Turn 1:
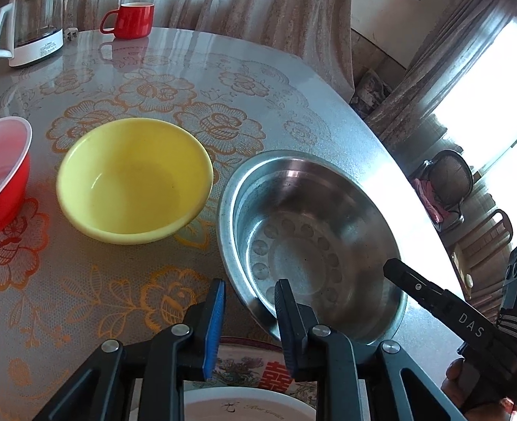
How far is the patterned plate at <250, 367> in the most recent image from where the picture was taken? 107 mm
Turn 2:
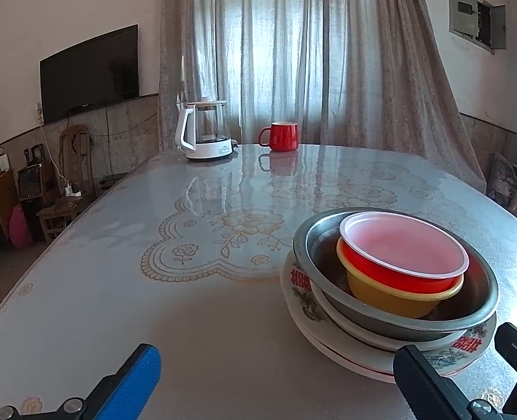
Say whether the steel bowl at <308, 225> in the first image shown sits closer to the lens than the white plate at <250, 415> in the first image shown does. no
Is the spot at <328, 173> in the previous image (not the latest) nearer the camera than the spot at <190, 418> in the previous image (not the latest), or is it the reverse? the spot at <190, 418> in the previous image (not the latest)
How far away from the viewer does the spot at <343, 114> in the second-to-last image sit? 480 mm
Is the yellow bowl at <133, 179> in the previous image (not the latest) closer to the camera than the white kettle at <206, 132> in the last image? yes
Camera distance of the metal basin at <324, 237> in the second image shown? 245 mm
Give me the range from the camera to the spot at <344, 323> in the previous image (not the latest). 166 mm
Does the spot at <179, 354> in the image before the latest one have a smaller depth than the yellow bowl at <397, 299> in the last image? yes
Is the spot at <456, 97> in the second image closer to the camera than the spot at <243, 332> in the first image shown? no
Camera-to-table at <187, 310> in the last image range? 243 mm
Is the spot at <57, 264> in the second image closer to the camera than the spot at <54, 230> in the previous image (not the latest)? no
